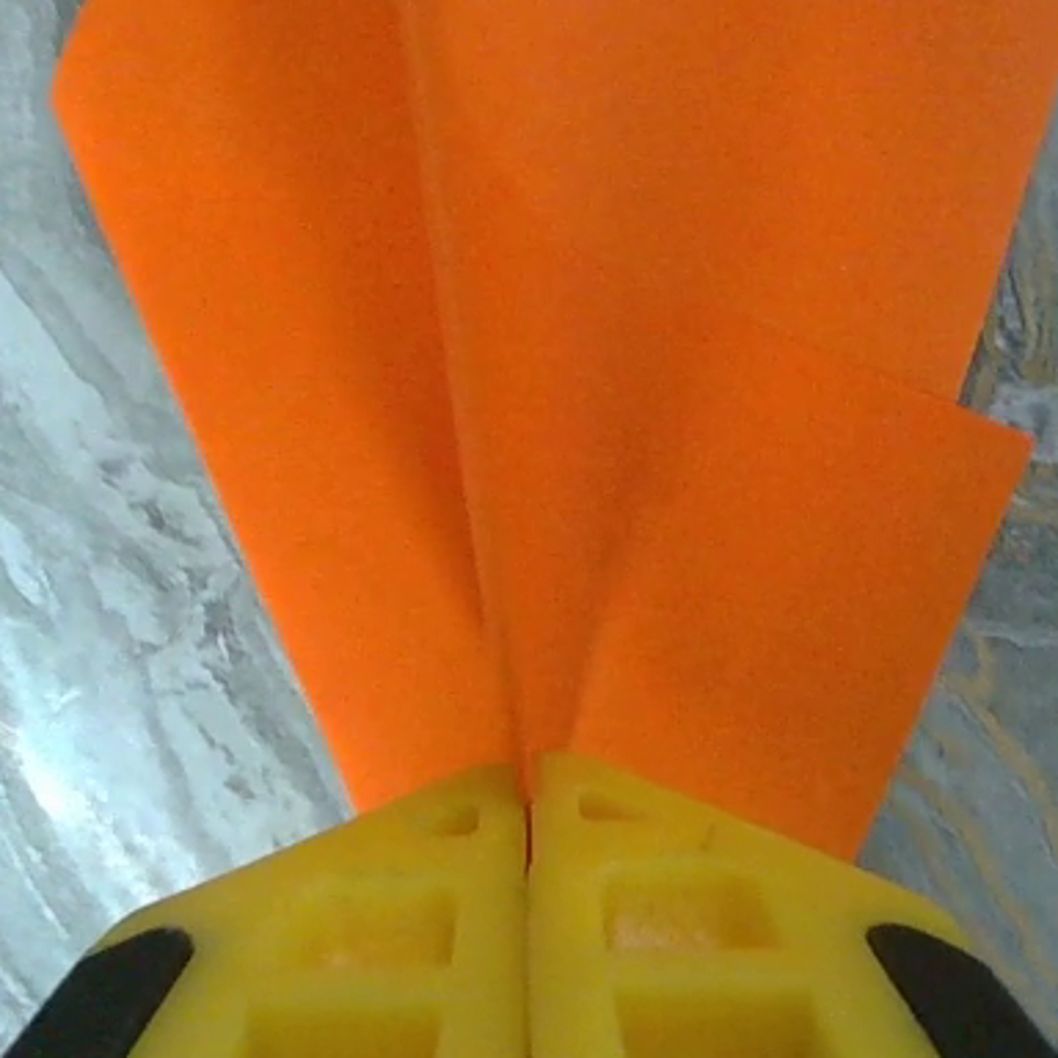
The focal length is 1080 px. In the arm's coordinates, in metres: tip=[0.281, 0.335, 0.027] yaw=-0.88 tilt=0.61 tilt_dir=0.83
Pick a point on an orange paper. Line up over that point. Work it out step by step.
Orange paper: pixel (555, 114)
Where the gripper would land: (538, 798)
Gap right in the image ≈ 0.004 m
Gap up in the image ≈ 0.066 m
Image right, in the arm's axes = (cos(yaw), sin(yaw)) = (cos(-0.88), sin(-0.88)) = (0.637, -0.771)
Image up, in the arm's axes = (-sin(yaw), cos(yaw)) = (0.771, 0.637)
Move = gap right * image right + gap up * image up = 0.004 * (0.637, -0.771) + 0.066 * (0.771, 0.637) = (0.053, 0.039) m
Goal = tip + move = (0.281, 0.335) + (0.053, 0.039) = (0.334, 0.374) m
Distance to move = sqrt(0.053^2 + 0.039^2) = 0.066 m
Already lined up (within 0.02 m)? 0.066 >= 0.02, so no
